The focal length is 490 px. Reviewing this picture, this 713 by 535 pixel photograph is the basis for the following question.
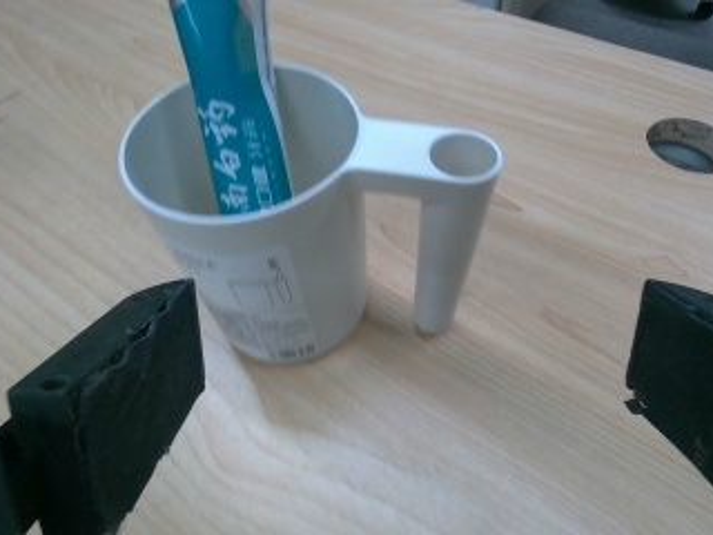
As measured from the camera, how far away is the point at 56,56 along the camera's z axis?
37.5cm

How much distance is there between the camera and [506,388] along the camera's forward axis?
196mm

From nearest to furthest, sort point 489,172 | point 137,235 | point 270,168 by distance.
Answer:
point 489,172 < point 270,168 < point 137,235

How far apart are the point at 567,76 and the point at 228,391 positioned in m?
0.291

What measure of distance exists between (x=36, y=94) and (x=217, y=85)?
28.4 centimetres

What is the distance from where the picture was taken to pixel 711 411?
6.9cm

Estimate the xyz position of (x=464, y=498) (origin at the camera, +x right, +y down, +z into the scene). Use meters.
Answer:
(0.039, 0.084, 0.174)

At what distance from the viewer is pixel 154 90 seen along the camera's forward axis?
34.1 cm

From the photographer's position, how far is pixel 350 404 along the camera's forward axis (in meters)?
0.197

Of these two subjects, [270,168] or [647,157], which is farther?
[647,157]

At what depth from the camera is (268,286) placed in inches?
6.12

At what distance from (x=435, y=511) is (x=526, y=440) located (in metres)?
0.044

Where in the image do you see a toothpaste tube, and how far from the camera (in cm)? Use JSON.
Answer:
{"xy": [230, 101], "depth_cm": 14.5}

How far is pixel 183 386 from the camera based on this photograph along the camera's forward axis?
0.083 metres

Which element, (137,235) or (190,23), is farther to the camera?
(137,235)

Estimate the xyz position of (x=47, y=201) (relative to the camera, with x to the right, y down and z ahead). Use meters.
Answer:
(-0.177, -0.038, 0.283)

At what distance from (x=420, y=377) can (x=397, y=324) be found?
27 mm

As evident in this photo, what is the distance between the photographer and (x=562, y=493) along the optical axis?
0.564 ft
